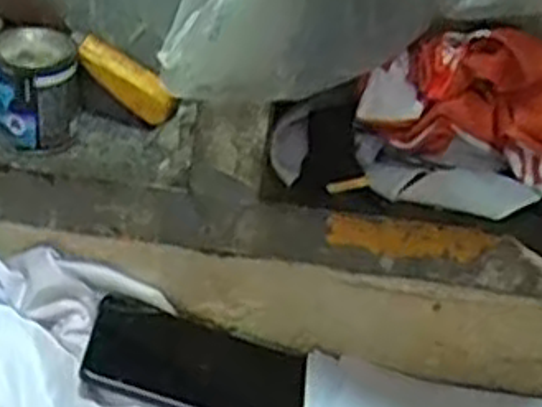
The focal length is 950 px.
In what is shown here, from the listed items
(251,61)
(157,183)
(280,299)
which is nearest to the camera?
(251,61)

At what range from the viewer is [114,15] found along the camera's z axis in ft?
1.969

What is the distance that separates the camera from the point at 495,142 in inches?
24.36

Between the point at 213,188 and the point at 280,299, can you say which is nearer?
the point at 213,188

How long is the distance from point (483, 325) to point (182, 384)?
210 millimetres

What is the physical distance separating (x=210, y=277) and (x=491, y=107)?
0.701 feet

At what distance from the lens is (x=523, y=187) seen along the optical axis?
0.611 meters

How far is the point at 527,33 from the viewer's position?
58.4 centimetres

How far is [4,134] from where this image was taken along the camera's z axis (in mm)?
600

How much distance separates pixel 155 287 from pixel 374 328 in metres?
0.154

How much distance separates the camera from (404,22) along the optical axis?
1.842 feet

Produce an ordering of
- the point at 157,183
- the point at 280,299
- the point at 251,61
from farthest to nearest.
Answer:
the point at 280,299 → the point at 157,183 → the point at 251,61

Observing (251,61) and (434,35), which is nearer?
(251,61)

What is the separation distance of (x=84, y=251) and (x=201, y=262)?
0.078 meters

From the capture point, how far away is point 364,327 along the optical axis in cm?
66.3

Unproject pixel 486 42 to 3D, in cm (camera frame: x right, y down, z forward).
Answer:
(13.1, -9.8, 58.4)

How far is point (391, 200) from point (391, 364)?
14.5cm

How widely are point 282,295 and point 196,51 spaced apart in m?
0.228

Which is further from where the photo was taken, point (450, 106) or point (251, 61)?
point (450, 106)

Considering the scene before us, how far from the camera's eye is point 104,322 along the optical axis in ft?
2.118

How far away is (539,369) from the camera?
0.669 m

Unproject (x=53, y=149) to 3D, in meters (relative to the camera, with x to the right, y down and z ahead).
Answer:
(-0.136, -0.034, 0.595)

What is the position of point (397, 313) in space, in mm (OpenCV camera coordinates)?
(86, 75, 650)
